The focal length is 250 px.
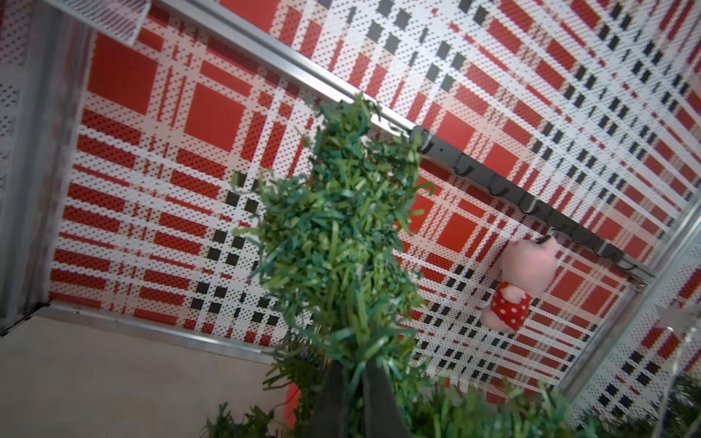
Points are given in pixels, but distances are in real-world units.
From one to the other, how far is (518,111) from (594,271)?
46.4 centimetres

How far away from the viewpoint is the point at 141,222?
0.39 m

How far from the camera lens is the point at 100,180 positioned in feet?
1.18

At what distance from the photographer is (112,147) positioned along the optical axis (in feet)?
1.15

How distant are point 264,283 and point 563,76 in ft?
1.97

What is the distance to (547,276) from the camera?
0.46m

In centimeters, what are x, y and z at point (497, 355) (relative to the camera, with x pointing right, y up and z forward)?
(38.3, -35.0, 66.0)

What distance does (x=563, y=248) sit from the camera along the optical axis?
57.8 centimetres

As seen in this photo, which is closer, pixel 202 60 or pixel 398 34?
pixel 202 60

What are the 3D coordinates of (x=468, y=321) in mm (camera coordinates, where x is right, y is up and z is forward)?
(282, -241, 608)

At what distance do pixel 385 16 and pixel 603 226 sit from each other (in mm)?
648

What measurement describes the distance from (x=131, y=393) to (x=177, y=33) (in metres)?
0.45

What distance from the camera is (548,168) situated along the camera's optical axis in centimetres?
50.0

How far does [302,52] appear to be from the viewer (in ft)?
1.18

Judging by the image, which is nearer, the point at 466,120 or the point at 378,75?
the point at 378,75

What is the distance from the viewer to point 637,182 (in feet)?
1.82

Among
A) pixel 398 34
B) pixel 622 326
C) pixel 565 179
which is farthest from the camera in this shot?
pixel 622 326
